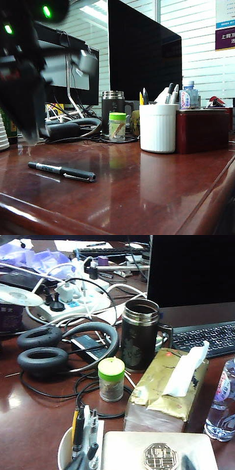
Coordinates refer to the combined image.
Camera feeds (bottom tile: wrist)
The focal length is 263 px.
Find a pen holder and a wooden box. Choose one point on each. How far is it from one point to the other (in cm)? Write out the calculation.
Pen holder: at (63, 451), depth ≈ 32.8 cm
Wooden box: at (160, 462), depth ≈ 33.3 cm
Difference in the image plane ≈ 12.0 cm
Depth difference = 33.3 - 32.8 = 0.5 cm
Distance = √(difference in the image plane² + depth difference²) = √(12.0² + 0.5²) = 12.0 cm
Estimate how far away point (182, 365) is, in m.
0.47
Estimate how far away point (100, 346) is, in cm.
63.4
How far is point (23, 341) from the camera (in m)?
0.58
